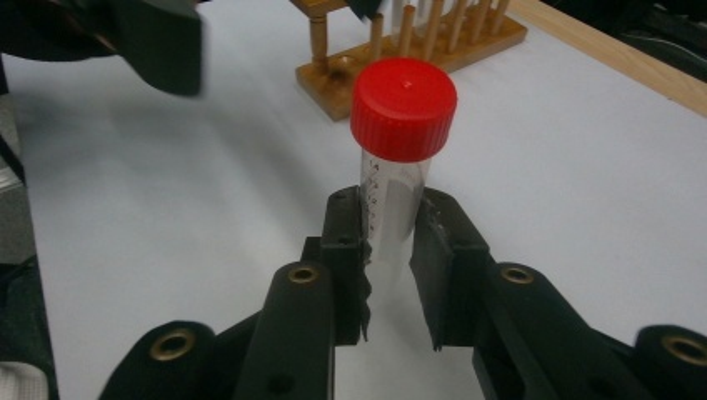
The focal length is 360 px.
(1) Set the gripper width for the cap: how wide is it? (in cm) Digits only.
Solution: 1.7
